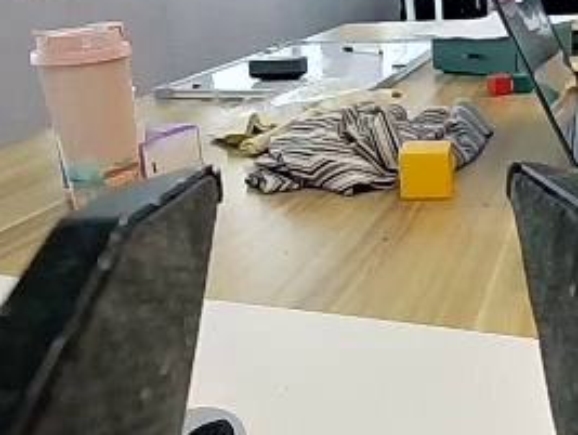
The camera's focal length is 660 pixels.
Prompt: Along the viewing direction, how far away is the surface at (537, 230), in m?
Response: 0.086

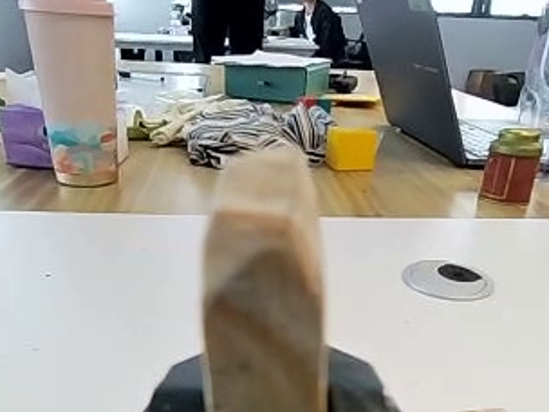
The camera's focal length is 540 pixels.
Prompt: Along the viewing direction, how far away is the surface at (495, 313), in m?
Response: 0.304

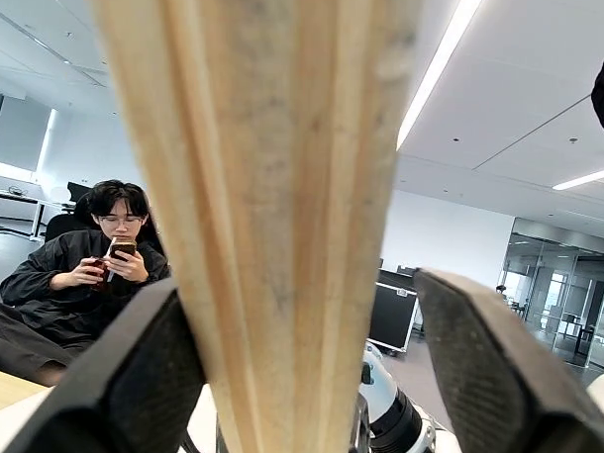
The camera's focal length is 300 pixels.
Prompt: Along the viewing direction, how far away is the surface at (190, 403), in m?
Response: 0.073

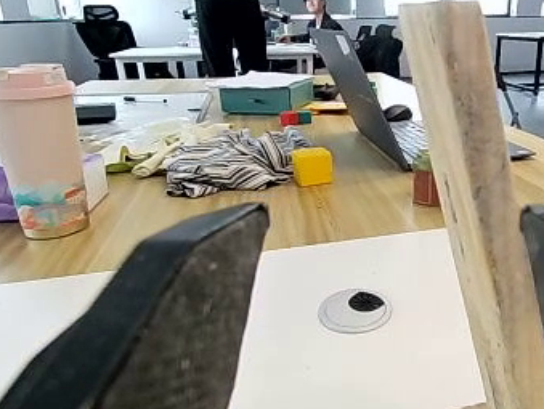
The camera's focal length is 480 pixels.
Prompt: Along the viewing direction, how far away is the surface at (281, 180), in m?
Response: 0.659

